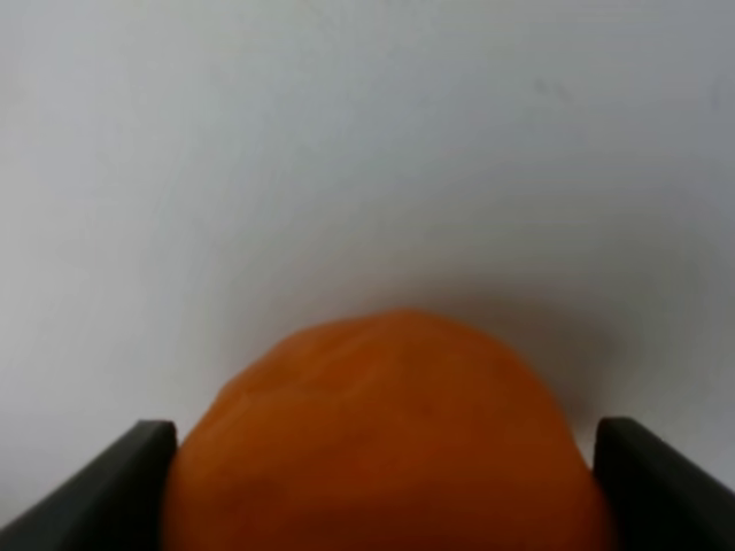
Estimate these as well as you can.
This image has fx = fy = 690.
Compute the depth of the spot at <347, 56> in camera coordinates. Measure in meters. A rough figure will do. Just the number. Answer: 0.12
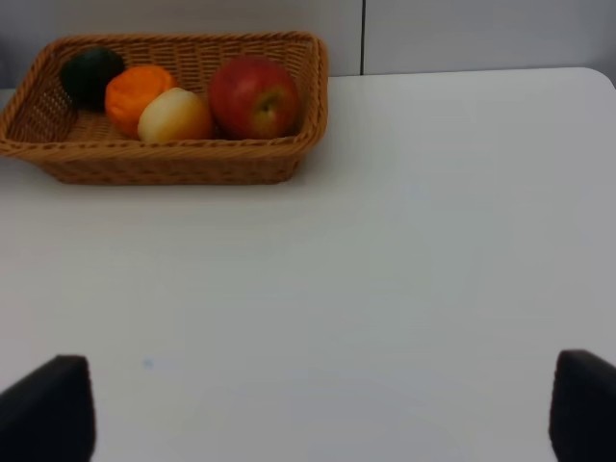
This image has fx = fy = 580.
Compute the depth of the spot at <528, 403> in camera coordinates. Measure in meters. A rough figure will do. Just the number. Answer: 0.40
